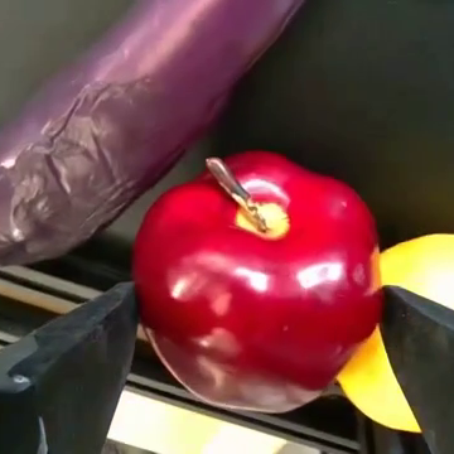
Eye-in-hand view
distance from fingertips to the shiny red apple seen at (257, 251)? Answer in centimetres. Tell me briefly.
The distance separating the shiny red apple seen at (257, 251) from the fingertips is 2.4 cm.
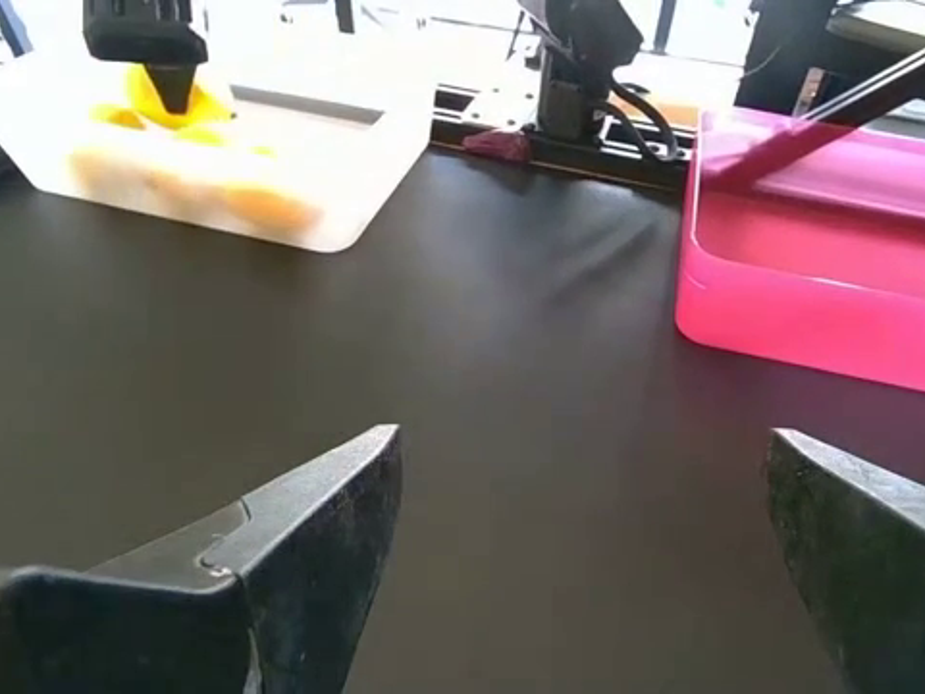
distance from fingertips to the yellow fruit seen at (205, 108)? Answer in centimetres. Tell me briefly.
The distance separating the yellow fruit seen at (205, 108) from the fingertips is 42.8 cm.
